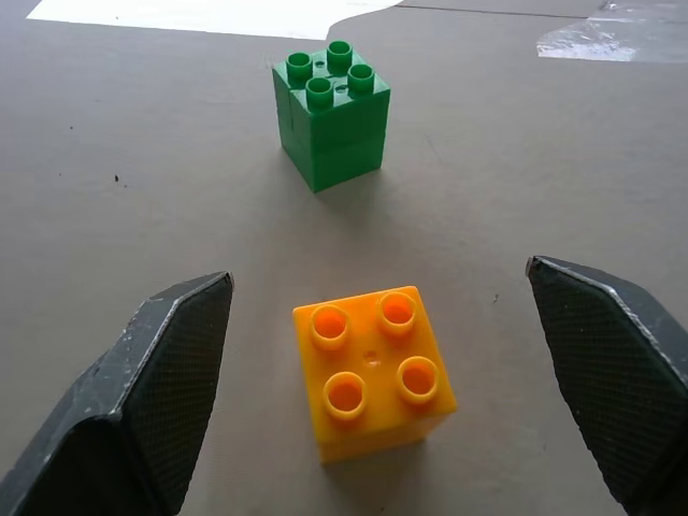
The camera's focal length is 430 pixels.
| the yellow cube at pixel x=372, y=370 distance from pixel x=269, y=255 | 6.1 centimeters |
| nearer to lens (pixel x=610, y=310 / pixel x=381, y=329) | pixel x=610, y=310 |
